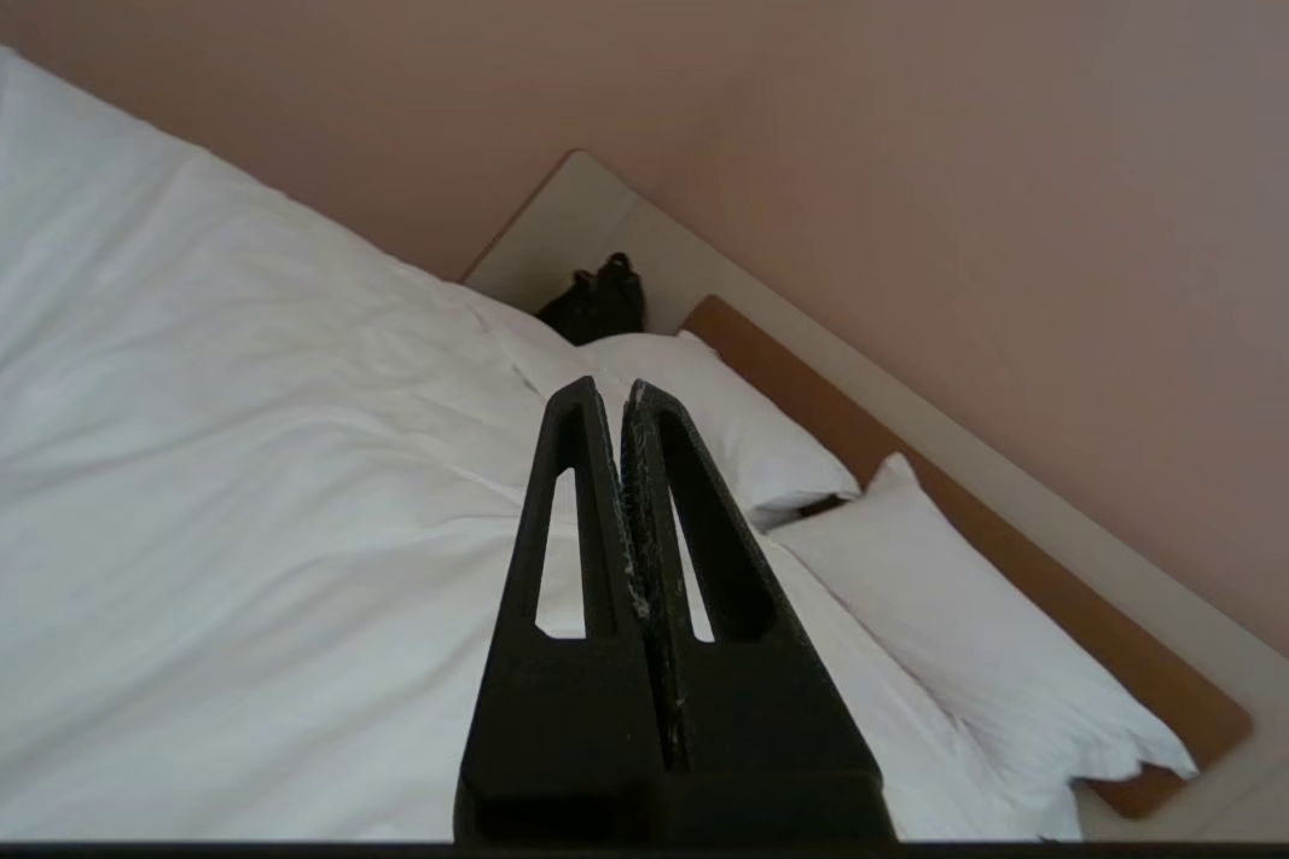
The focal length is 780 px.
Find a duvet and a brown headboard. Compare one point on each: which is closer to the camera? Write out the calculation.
Duvet: pixel (150, 423), depth ≈ 65.6 cm
Brown headboard: pixel (994, 532), depth ≈ 181.4 cm
Depths: 65.6 < 181.4
Answer: duvet
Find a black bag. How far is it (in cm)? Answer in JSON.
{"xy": [596, 301], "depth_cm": 252.1}
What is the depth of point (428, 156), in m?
2.41
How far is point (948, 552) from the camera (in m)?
1.68
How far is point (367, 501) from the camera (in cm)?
79.8
